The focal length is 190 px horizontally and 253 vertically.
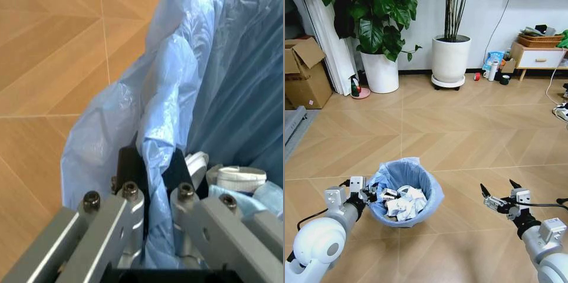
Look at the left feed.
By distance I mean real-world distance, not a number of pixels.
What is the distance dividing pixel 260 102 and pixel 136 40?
0.672 meters

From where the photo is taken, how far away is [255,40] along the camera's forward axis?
6.83 inches

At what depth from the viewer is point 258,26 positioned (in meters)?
0.168

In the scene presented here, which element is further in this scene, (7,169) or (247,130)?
(7,169)

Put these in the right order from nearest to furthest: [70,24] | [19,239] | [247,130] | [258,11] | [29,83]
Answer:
[258,11]
[247,130]
[19,239]
[29,83]
[70,24]

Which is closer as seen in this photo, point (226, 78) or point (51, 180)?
point (226, 78)

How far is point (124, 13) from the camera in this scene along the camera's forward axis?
85.6cm

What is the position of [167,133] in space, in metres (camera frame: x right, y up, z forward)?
(0.015, 0.003, 0.112)

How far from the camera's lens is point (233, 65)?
18.6 centimetres

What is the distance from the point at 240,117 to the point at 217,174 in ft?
0.173

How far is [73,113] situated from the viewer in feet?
1.876

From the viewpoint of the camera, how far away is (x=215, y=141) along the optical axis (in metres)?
0.225

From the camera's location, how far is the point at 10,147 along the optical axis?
489 mm

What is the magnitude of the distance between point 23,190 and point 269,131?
19.43 inches

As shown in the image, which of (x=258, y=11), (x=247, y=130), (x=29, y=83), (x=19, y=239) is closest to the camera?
(x=258, y=11)

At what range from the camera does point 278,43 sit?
17.0cm

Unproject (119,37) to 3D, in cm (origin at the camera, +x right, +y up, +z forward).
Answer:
(-8.9, 31.2, 77.2)

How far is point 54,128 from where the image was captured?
53.8 cm

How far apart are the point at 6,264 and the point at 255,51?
0.500m

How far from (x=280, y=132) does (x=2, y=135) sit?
0.595 m

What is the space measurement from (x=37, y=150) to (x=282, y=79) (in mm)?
518

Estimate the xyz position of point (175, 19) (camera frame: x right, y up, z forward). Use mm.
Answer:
(25, 67, 142)

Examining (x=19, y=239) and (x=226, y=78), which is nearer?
(x=226, y=78)
